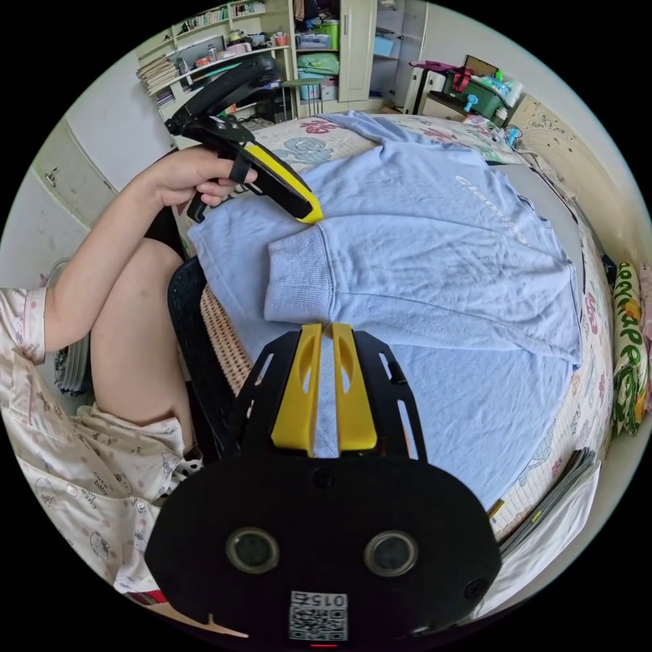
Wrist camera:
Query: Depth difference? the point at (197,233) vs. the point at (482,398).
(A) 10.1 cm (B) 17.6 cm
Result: A
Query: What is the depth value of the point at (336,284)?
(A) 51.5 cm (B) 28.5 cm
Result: B
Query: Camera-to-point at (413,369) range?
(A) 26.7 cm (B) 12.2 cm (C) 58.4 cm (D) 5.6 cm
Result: A
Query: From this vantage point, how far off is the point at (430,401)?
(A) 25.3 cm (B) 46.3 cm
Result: A
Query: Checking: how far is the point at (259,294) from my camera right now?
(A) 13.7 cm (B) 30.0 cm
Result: B
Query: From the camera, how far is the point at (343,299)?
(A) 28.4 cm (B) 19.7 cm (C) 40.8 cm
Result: A
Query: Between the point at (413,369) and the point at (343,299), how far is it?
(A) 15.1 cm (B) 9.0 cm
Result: A
